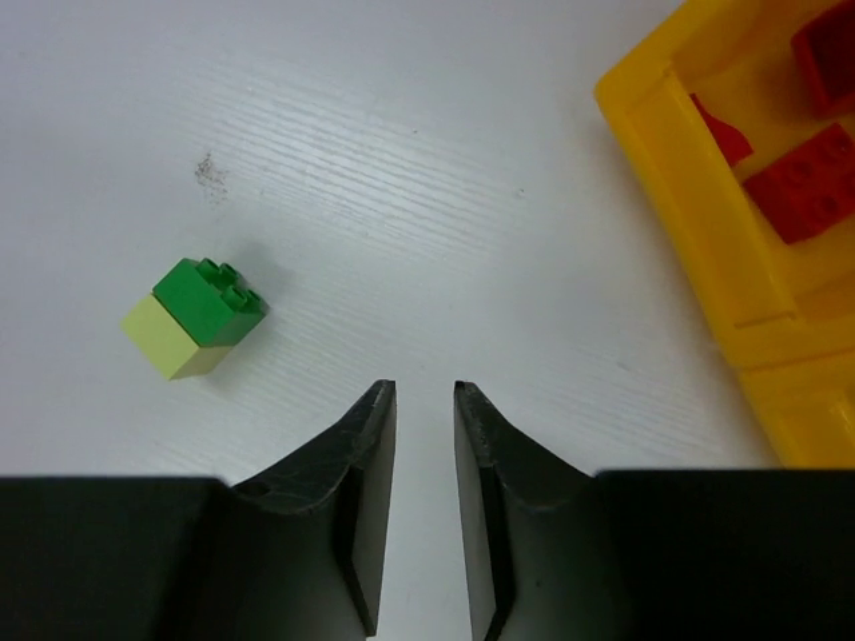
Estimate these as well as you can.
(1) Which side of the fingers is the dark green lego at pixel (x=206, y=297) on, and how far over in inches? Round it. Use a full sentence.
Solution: Relative to the jaws, the side-to-side position of the dark green lego at pixel (x=206, y=297) is 3 inches to the left.
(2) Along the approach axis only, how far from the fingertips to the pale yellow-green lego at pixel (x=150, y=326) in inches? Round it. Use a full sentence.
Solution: Only counting the approach direction, the pale yellow-green lego at pixel (x=150, y=326) is forward of the fingertip plane by 2 inches.
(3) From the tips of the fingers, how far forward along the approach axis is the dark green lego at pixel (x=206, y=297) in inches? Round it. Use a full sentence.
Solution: The forward offset of the dark green lego at pixel (x=206, y=297) from the gripper's fingertips along the approach axis is 2 inches.
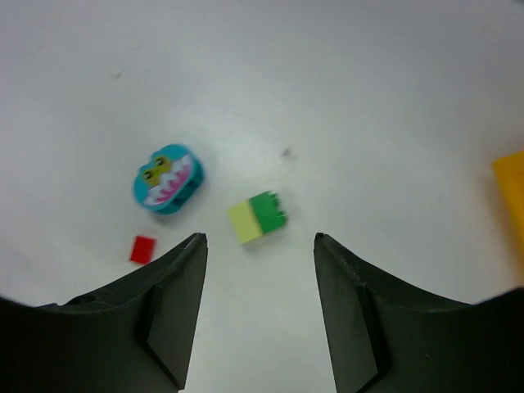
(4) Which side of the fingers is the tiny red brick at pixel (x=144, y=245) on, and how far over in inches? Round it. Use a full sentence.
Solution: Relative to the jaws, the side-to-side position of the tiny red brick at pixel (x=144, y=245) is 4 inches to the left.
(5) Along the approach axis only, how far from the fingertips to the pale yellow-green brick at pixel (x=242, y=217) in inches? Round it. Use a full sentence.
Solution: Only counting the approach direction, the pale yellow-green brick at pixel (x=242, y=217) is forward of the fingertip plane by 3 inches.
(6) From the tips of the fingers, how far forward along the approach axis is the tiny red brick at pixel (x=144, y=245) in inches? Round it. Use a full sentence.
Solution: The forward offset of the tiny red brick at pixel (x=144, y=245) from the gripper's fingertips along the approach axis is 3 inches.
